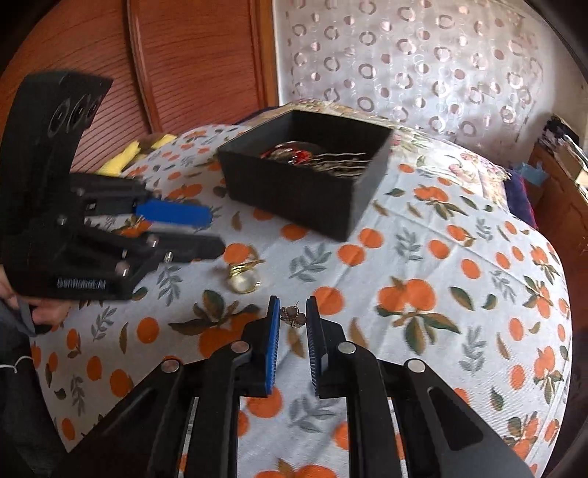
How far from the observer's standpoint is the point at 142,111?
2.074ft

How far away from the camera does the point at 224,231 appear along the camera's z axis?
191mm

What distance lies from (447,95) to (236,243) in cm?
203.3

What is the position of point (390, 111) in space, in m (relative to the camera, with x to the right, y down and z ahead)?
(0.853, -1.188, 1.576)

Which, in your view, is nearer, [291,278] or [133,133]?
[291,278]

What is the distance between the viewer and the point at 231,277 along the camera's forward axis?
6.30 inches

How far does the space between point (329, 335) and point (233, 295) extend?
8.4 cm

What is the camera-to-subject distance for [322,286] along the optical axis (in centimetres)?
15.2

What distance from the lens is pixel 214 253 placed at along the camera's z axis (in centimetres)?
14.1

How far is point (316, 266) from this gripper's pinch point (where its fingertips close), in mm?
44

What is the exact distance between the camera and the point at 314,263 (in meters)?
0.164

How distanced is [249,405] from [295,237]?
0.128 m

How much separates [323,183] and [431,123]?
79.02 inches

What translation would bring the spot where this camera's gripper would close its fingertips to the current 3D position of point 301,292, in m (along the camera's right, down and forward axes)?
(0.005, -0.007, 0.021)

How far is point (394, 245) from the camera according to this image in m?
0.171

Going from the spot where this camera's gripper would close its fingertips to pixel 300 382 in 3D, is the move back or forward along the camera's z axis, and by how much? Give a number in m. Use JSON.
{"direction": "back", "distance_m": 0.018}

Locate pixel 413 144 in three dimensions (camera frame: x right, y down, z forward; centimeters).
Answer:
(57.7, -49.7, 89.2)

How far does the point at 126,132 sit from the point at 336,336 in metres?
0.986

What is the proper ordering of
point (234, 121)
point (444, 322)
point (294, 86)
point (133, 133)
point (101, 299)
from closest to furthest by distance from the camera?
point (101, 299) < point (444, 322) < point (133, 133) < point (234, 121) < point (294, 86)

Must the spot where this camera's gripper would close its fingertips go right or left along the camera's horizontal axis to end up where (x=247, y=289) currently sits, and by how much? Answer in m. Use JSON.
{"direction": "left", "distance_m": 0.033}

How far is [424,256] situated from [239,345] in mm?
154

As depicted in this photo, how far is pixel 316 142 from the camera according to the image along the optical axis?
25.5 centimetres

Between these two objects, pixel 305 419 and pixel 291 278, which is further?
pixel 291 278

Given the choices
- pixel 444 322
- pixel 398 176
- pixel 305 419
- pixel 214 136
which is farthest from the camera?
pixel 214 136

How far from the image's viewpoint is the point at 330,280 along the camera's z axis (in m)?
0.155

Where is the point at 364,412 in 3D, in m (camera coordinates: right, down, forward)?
(0.020, 0.045, 0.048)

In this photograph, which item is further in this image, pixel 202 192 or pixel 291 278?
pixel 202 192
